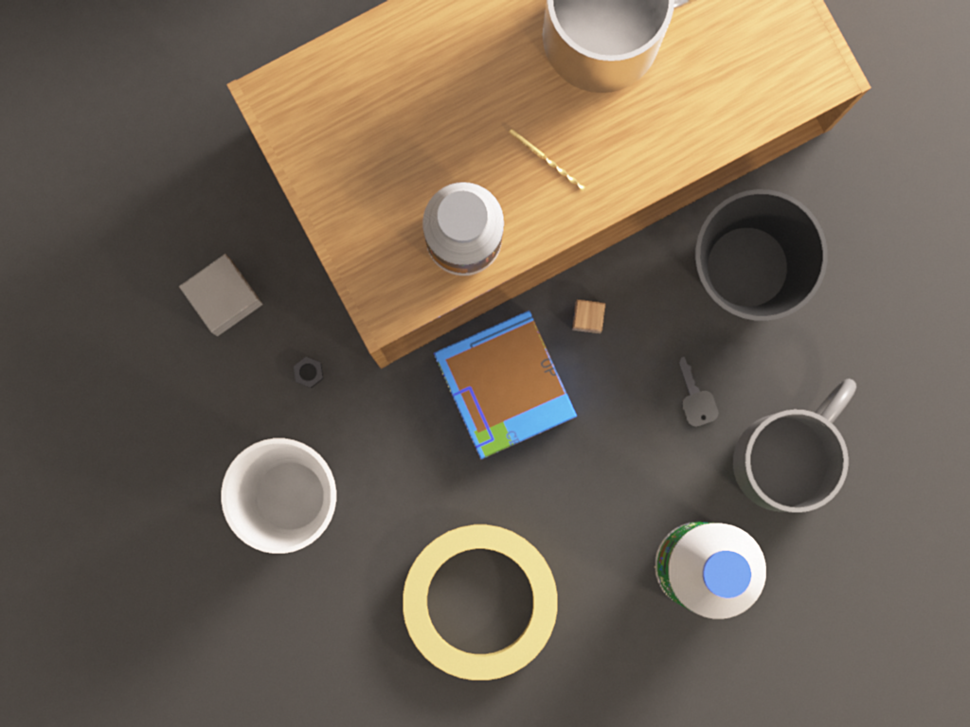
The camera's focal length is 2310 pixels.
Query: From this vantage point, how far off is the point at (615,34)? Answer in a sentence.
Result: The depth is 149 cm.
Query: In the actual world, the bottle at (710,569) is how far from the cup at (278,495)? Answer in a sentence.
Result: I get 35 cm.
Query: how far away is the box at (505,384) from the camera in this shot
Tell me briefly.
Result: Approximately 162 cm.
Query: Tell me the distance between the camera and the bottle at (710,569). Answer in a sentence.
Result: Its depth is about 145 cm.
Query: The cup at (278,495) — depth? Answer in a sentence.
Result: The camera is 164 cm from the cup at (278,495).
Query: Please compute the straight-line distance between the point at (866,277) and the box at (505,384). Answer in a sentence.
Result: That's roughly 27 cm.
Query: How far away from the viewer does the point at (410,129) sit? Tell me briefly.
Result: Close to 149 cm.
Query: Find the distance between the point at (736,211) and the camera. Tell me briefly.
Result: About 160 cm from the camera.
